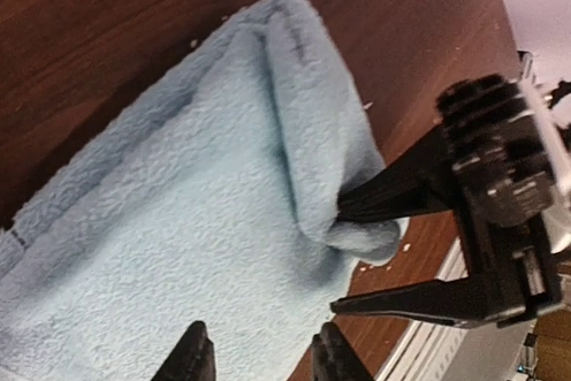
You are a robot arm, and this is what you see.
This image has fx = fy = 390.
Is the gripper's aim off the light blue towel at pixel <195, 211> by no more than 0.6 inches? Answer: Nope
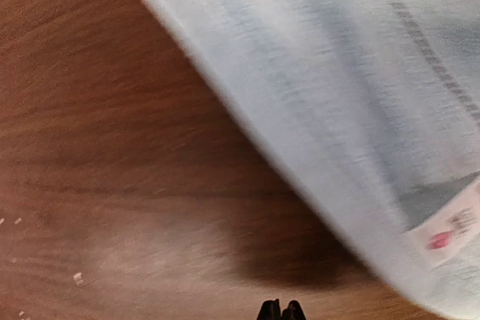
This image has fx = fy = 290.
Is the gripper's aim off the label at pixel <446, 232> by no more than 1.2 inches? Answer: Nope
